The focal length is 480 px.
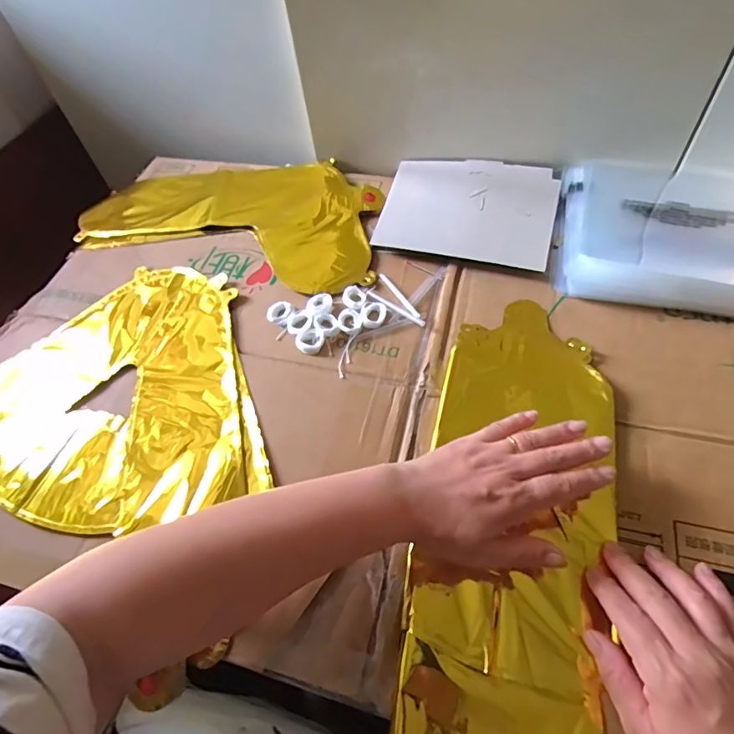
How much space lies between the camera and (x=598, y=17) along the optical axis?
23.06 inches

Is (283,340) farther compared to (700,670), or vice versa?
(283,340)

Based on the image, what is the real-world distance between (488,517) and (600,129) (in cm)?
59.2

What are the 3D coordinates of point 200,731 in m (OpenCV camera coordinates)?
(-0.156, 0.341, 0.446)

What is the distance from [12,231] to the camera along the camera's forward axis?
36.15 inches

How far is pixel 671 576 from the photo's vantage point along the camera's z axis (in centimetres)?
32.1

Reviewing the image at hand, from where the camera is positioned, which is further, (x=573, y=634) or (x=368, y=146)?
(x=368, y=146)

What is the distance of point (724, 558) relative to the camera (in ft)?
1.13

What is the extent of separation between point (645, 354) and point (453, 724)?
0.35 m

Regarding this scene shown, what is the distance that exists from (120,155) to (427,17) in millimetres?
757

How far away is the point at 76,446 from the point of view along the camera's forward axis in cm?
44.6

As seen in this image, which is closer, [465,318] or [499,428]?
[499,428]

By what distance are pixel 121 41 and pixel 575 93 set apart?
2.938ft

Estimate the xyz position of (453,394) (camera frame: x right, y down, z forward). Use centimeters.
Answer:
(7.8, 2.5, 43.0)

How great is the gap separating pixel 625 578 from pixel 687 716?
0.08m

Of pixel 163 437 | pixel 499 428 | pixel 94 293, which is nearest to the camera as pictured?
pixel 499 428

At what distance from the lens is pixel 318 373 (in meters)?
0.47

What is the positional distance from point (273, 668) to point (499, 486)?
0.663 feet

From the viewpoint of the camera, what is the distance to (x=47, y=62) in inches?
33.60

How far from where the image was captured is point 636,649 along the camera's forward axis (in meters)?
0.29

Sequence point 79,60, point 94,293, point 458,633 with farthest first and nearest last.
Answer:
point 79,60 → point 94,293 → point 458,633

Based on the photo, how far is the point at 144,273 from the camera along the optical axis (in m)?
0.57

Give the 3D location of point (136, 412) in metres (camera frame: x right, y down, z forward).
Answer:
(-0.216, 0.043, 0.448)
